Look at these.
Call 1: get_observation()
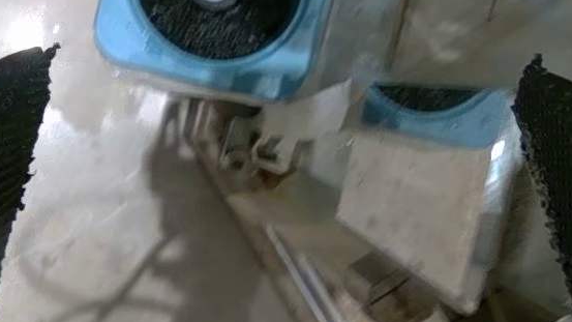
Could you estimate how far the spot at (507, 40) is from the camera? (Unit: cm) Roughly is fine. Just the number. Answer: 51
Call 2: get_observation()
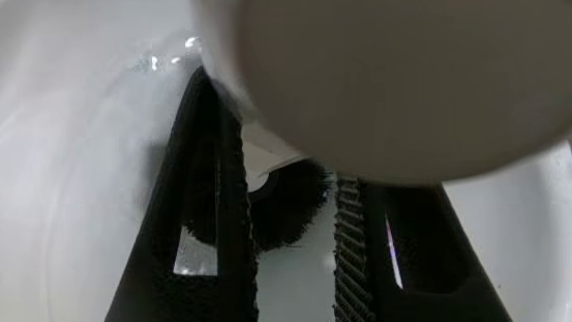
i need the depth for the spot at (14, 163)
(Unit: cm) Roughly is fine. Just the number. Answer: 31
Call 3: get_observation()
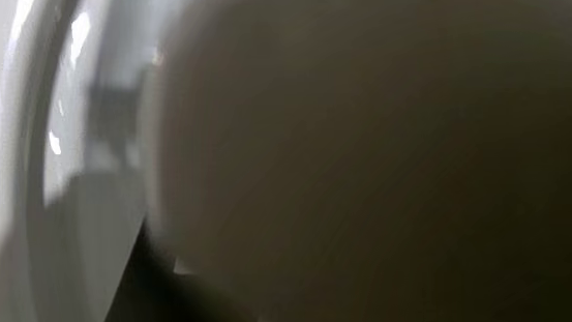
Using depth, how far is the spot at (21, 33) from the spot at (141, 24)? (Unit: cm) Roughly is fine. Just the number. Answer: 11
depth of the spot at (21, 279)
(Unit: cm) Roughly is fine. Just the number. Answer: 26
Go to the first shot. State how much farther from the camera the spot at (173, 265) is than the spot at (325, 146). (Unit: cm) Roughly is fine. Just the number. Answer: 19
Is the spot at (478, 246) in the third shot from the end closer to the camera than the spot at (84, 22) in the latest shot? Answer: Yes
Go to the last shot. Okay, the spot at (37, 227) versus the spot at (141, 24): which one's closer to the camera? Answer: spot at (37, 227)
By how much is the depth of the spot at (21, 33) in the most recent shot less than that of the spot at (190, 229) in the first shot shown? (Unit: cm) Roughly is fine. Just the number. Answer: 26
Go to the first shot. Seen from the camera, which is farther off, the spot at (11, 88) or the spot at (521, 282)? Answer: spot at (521, 282)
